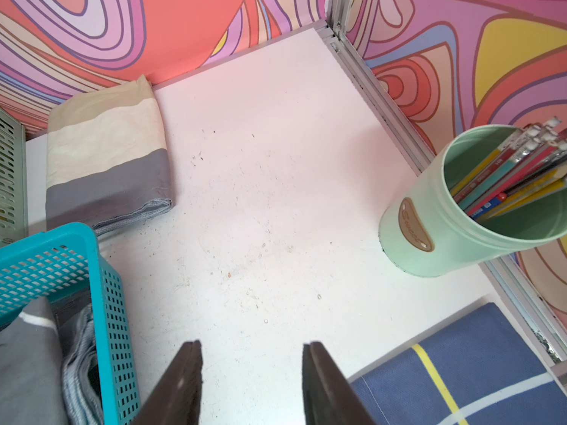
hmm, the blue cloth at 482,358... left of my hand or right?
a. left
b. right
b

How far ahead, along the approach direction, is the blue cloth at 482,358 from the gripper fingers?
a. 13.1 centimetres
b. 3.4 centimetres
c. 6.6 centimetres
a

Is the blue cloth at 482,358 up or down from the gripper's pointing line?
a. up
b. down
b

